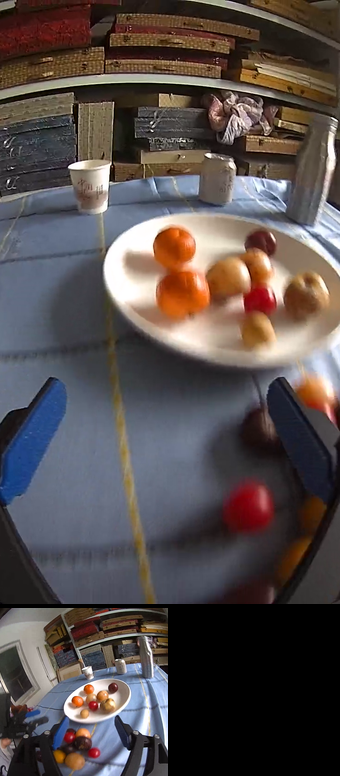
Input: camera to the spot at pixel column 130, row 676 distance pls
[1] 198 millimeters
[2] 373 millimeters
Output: 2
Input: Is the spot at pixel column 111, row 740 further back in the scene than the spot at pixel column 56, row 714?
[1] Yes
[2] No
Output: 2
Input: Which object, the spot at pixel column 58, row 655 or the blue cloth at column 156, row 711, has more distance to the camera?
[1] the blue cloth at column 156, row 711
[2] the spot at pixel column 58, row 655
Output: 2
